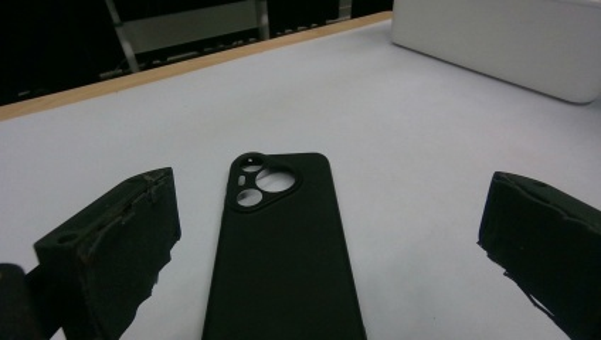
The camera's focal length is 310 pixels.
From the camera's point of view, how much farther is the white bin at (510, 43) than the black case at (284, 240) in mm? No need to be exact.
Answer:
149 mm
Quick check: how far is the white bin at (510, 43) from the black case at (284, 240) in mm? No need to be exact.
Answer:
337 mm
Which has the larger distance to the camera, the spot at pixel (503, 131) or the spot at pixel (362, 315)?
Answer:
The spot at pixel (503, 131)
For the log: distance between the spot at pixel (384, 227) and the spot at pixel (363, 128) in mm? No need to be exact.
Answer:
120 mm
